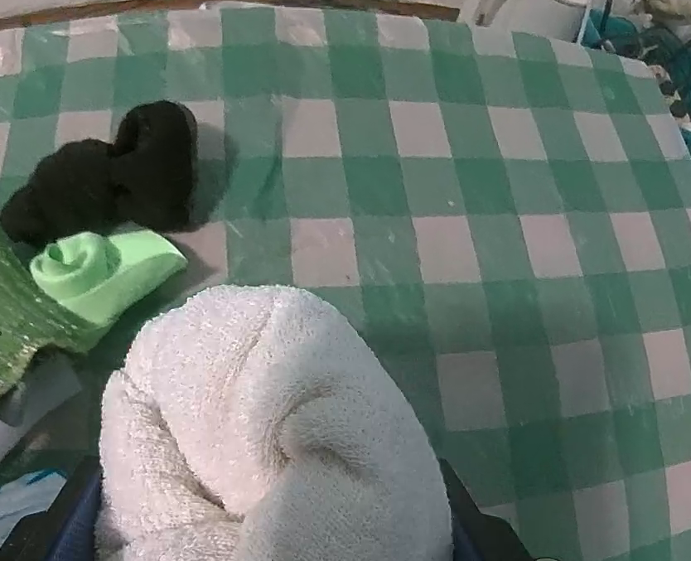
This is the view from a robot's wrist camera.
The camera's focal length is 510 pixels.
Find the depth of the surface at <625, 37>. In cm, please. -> It's about 77.8 cm away.
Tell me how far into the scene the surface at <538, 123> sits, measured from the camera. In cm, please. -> 28.4 cm or so.
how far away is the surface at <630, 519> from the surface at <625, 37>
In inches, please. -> Just about 35.4 in.
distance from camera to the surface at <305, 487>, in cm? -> It's roughly 7.8 cm from the lens.
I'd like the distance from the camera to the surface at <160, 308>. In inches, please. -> About 8.5 in from the camera.
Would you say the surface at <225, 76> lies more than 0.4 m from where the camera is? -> Nope.
